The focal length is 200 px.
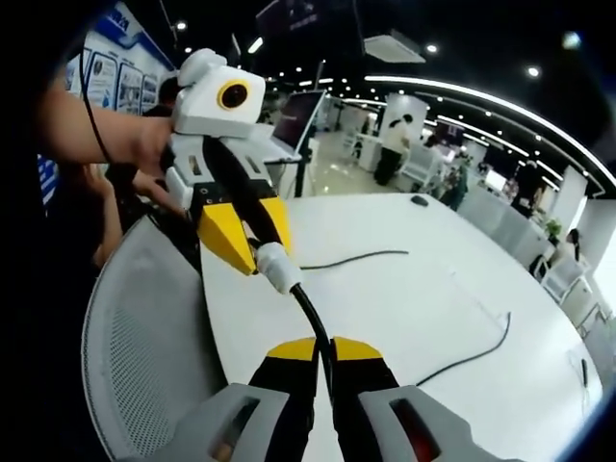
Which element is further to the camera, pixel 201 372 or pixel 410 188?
pixel 410 188

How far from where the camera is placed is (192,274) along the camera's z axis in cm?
34.3

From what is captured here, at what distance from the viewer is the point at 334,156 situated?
4.609 m

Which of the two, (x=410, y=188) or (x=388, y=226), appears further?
(x=410, y=188)

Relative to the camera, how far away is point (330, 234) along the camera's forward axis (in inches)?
21.92

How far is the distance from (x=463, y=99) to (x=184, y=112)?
5.755 meters

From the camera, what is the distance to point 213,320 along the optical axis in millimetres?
286

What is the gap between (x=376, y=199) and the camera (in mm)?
844

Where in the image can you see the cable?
(310,312)

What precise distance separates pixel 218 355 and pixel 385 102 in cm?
668.4

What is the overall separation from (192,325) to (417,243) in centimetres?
63.9

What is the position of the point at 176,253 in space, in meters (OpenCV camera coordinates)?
(-0.261, 0.027, 0.314)

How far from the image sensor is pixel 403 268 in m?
0.487

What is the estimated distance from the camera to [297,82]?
14.618ft

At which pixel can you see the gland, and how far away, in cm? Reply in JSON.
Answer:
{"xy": [274, 267], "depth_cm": 12.1}

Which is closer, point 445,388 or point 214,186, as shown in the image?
point 214,186

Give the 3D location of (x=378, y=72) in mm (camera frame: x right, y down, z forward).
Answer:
(1640, -4398, 3852)

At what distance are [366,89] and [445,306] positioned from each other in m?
6.579

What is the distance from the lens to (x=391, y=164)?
3321 millimetres
